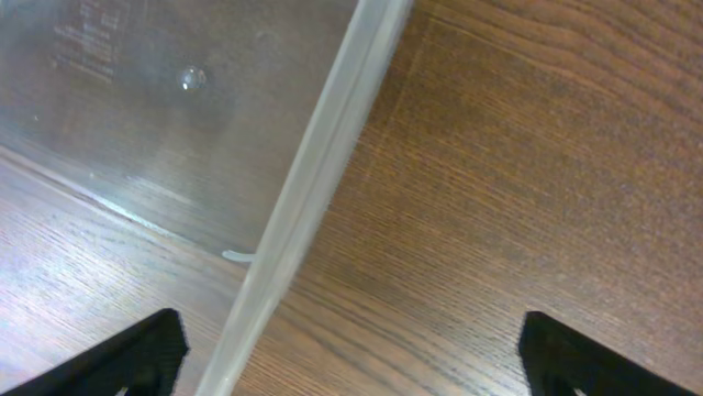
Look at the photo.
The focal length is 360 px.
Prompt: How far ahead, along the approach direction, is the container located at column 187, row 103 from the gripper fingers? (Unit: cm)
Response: Estimated 10.7 cm.

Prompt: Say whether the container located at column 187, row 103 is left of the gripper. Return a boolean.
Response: true

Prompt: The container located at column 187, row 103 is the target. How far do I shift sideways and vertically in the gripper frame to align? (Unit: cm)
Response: Move 8.1 cm to the left and 4.0 cm up.

